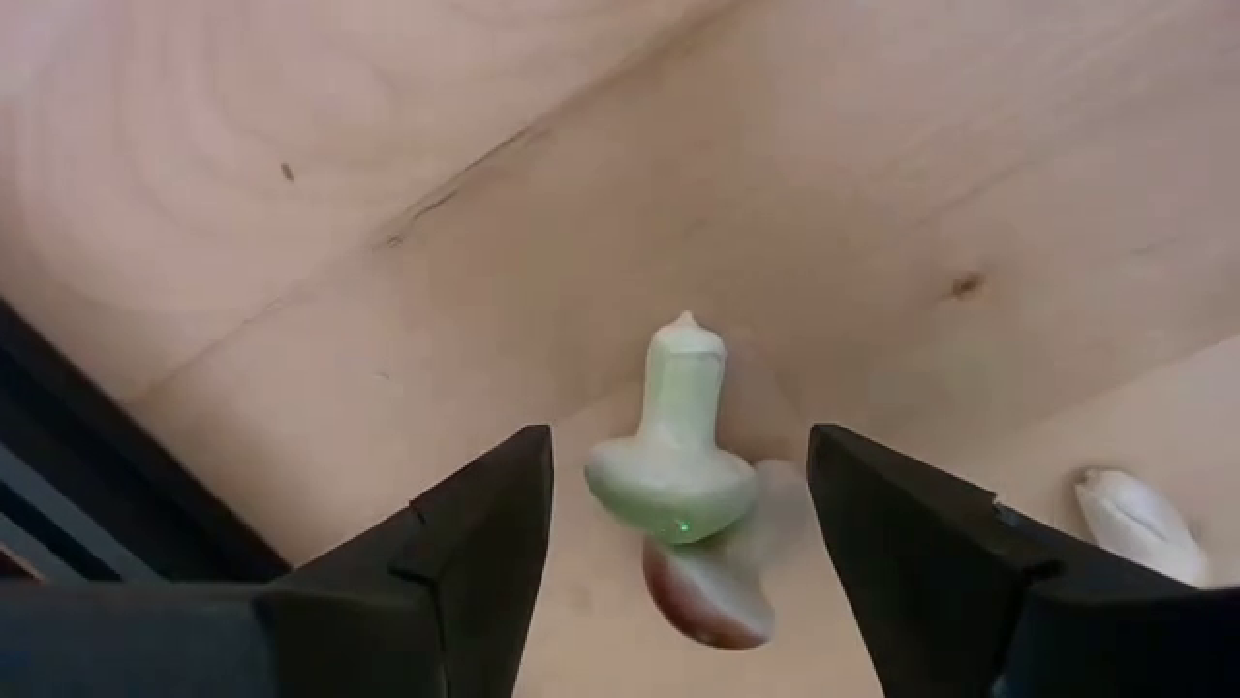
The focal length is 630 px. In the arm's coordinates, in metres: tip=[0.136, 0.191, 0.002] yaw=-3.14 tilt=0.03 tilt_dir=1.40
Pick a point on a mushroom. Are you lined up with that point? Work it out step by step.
Mushroom: pixel (675, 446)
Spot straight below the gripper: (683, 464)
Error right in the picture ≈ -0.002 m
Error up in the picture ≈ 0.004 m
Picture right, in the arm's axes = (cos(yaw), sin(yaw)) = (cos(-3.14), sin(-3.14)) = (-1.000, -0.002)
Picture up, in the arm's axes = (-sin(yaw), cos(yaw)) = (0.002, -1.000)
Move = error right × picture right + error up × picture up = -0.002 × (-1.000, -0.002) + 0.004 × (0.002, -1.000) = (0.002, -0.004) m
Target = tip + move = (0.136, 0.191) + (0.002, -0.004) = (0.138, 0.187) m
Distance to move = √(0.002² + (-0.004)²) = 0.004 m
Lined up (within 0.02 m)? 0.004 < 0.02, so yes
